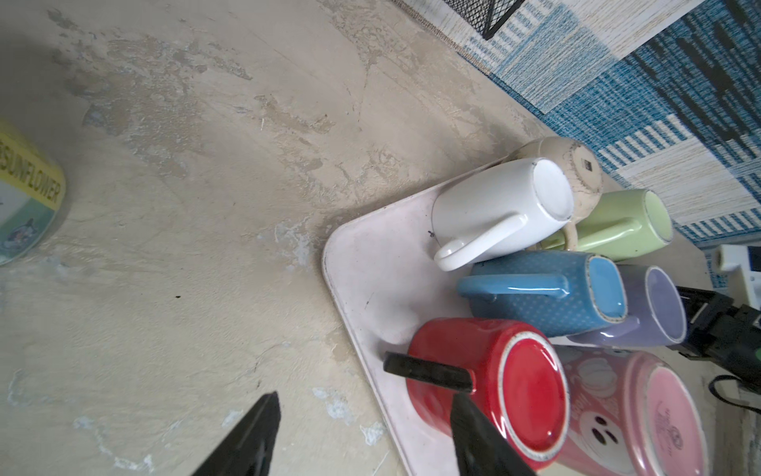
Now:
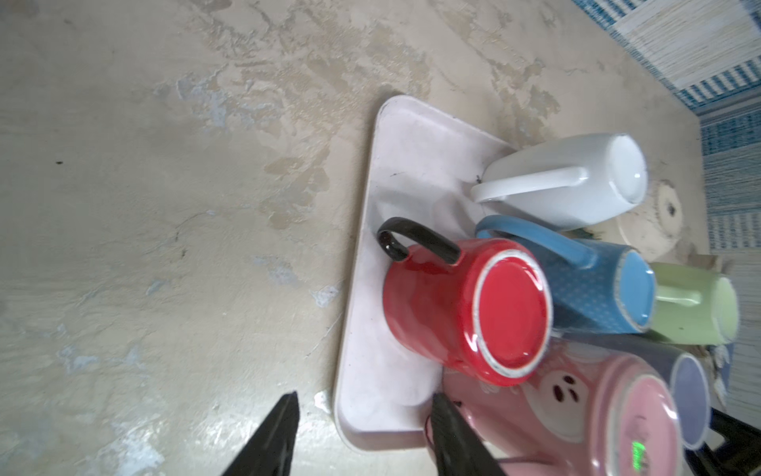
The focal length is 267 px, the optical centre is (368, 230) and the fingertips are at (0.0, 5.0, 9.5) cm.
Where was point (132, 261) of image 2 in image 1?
[216, 391]
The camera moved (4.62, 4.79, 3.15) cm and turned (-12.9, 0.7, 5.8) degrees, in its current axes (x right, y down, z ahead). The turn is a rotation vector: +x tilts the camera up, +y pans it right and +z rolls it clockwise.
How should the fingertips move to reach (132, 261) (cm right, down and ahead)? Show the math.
Same point in image 1: (216, 391)
Lens distortion: small
Corrected for the turn = (216, 391) rotated by (12.9, -0.7, -5.8) degrees = (240, 331)
Shift in x = 240 − 132 = 108 px
Pixels from centre = 240 − 368 = -128 px
Depth = (focal length × move right − pixels from centre × move ahead) / shift = (267 × 4.62 − (-128) × 3.15) / 108 = (1233.54 − (-403.2)) / 108 = 1636.74 / 108 = 15.2 cm
Right of the camera ≈ -13.5 cm
Down from the camera ≈ 1.6 cm
From the fingertips = (right, down, depth) − fingertips = (-13.5, 1.6, 15.2) − (0.0, 5.0, 9.5) = (-13.5, -3.4, 5.7) cm
Between the fingers? no
